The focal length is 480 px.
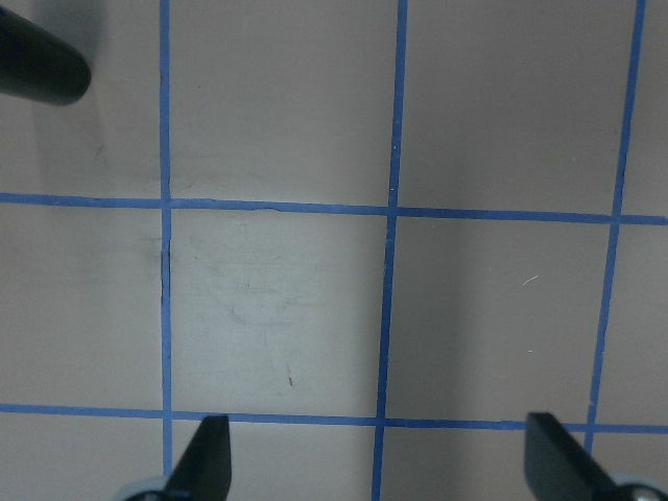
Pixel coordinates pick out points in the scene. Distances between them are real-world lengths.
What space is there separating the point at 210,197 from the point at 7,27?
8.63 inches

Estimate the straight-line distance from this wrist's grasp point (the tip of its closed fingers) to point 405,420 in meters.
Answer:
0.414

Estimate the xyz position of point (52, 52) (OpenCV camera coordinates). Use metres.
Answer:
(-0.259, -0.179, 0.435)

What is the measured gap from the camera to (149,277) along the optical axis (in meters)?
0.523

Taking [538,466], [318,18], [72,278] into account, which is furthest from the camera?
[72,278]

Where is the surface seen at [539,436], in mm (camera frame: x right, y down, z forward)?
(56, 52, 135)

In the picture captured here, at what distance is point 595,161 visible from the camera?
50.9cm

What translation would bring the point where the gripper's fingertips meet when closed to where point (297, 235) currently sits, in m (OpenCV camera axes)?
(-0.055, -0.074, 0.358)

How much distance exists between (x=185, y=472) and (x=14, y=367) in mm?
538

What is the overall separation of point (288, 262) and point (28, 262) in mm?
280

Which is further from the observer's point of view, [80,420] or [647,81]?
[80,420]

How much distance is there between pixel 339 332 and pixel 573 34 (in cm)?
39.4

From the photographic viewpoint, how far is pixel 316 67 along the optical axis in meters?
0.495

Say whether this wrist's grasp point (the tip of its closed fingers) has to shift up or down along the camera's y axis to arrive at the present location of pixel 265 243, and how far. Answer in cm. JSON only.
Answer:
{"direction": "up", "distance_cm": 6.5}

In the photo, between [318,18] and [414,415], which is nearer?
[318,18]

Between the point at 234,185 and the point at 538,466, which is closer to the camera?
the point at 538,466

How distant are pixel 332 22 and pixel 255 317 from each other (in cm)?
32.0

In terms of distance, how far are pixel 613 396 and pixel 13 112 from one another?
72.1 cm

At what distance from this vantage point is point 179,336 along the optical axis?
1.745ft

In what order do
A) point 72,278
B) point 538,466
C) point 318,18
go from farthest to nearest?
1. point 72,278
2. point 318,18
3. point 538,466

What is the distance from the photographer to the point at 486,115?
502mm

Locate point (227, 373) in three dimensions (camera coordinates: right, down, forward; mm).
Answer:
(-124, 138, 538)

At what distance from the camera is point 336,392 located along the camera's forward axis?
1.778ft

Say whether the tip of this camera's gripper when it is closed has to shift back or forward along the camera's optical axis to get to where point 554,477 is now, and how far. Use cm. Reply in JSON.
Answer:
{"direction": "back", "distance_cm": 3.5}

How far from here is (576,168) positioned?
510 mm

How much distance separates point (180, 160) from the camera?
0.507 m

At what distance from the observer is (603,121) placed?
50.4 centimetres
